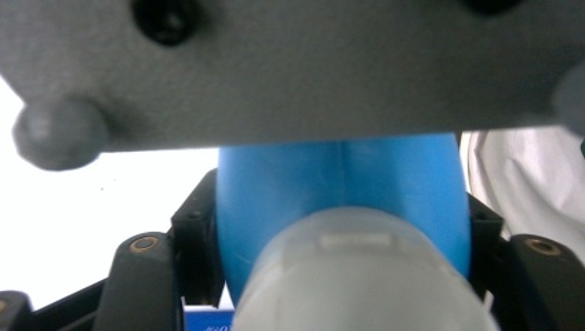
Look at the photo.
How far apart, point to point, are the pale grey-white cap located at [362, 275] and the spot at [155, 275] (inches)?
approx. 1.6 in
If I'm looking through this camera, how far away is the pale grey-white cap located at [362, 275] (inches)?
approx. 2.0 in
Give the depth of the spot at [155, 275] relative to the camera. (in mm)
approx. 60 mm
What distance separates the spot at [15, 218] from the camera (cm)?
approx. 30.6 cm
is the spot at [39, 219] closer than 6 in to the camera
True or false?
false
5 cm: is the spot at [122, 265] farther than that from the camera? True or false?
true
